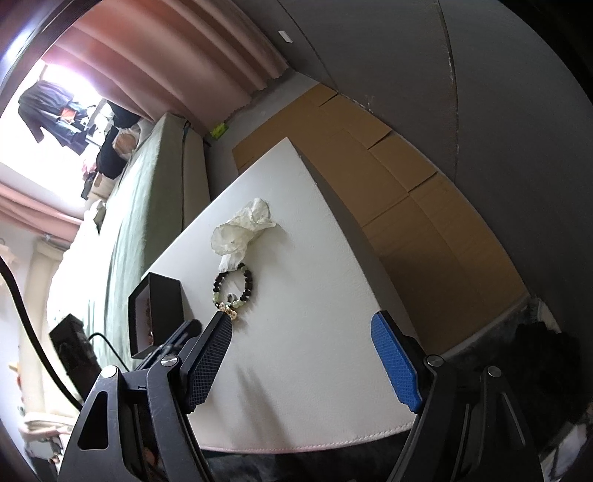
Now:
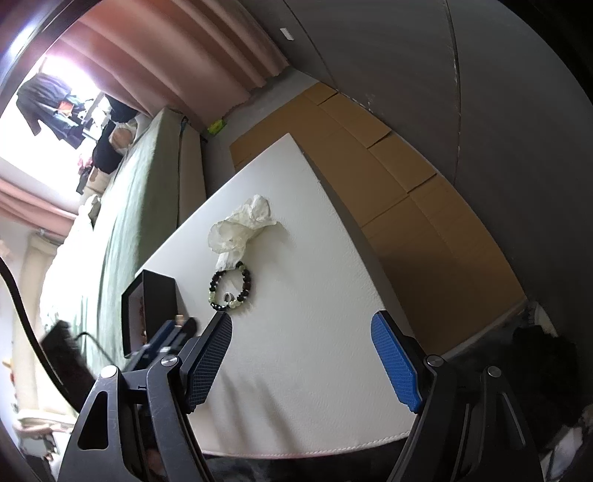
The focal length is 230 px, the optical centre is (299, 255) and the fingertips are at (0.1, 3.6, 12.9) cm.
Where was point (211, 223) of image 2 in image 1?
[214, 226]
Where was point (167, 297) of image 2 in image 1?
[173, 299]
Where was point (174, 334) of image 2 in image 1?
[176, 335]
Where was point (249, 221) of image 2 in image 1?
[250, 223]
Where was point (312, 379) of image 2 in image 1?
[310, 375]
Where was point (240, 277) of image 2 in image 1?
[242, 278]
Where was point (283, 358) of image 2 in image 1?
[282, 356]
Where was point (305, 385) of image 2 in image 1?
[305, 383]
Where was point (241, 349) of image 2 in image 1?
[242, 348]
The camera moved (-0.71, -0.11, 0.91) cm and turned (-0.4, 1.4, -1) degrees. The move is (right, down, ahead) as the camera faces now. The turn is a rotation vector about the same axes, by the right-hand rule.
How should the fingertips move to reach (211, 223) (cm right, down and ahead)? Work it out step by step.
Same point in image 1: (214, 226)
Lens distortion: small
Corrected for the turn = (214, 226) rotated by (0.4, -1.4, 1) degrees = (208, 223)
Parallax in x = 208 - 211 = -3 px, too small to triangulate
Estimated depth: about 31.1 cm
Right of the camera: about -12.6 cm
Down from the camera: about -4.6 cm
Offset = (right, down, depth) - fingertips = (-12.6, -4.6, 31.1) - (0.1, 3.6, 12.9) = (-12.7, -8.2, 18.2) cm
Between the fingers? no
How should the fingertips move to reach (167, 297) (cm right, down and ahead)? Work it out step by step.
Same point in image 1: (173, 299)
Lens distortion: too large to triangulate
Estimated depth: about 29.7 cm
Right of the camera: about -19.6 cm
Down from the camera: about 6.3 cm
Offset = (right, down, depth) - fingertips = (-19.6, 6.3, 29.7) - (0.1, 3.6, 12.9) = (-19.7, 2.7, 16.8) cm
Between the fingers? no
